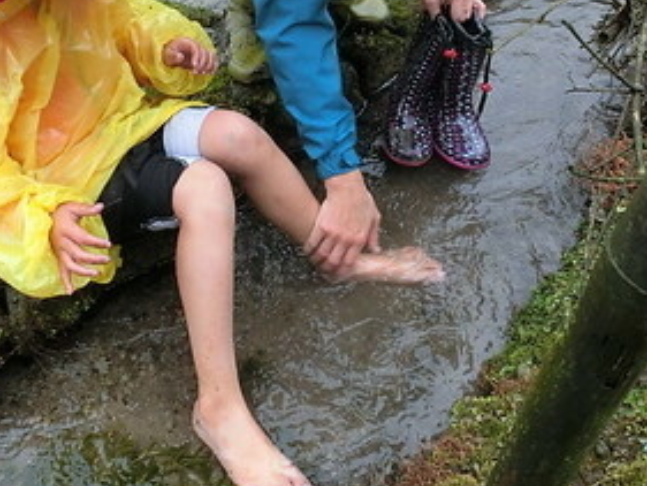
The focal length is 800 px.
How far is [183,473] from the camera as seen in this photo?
2.15 meters

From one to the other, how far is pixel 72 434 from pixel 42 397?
0.17 m

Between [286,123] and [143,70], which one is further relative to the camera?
[286,123]

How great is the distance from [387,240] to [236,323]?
61 cm

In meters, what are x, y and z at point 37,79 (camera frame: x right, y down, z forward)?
(-0.73, -0.42, 1.94)

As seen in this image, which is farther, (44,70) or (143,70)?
(143,70)

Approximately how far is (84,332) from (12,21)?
3.45ft

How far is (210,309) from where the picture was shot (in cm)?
208

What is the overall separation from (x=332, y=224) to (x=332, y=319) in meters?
0.34

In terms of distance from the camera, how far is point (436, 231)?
2754 millimetres

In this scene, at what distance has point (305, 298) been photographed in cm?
254

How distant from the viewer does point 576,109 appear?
323 centimetres

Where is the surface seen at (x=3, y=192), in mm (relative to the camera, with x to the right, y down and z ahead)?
(-773, -119, 1842)

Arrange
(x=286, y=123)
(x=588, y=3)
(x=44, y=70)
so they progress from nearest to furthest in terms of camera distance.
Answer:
(x=44, y=70)
(x=286, y=123)
(x=588, y=3)

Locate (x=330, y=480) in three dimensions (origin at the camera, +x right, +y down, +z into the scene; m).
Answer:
(0.00, 0.59, 2.13)

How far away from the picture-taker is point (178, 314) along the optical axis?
2529mm

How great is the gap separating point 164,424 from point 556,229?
1386mm

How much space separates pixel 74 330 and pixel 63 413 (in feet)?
0.95

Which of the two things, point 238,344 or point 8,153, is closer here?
point 8,153

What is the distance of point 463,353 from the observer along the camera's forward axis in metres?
2.40

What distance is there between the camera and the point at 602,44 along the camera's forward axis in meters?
3.20

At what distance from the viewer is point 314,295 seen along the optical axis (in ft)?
8.35

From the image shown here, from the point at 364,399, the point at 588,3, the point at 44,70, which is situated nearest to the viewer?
the point at 44,70
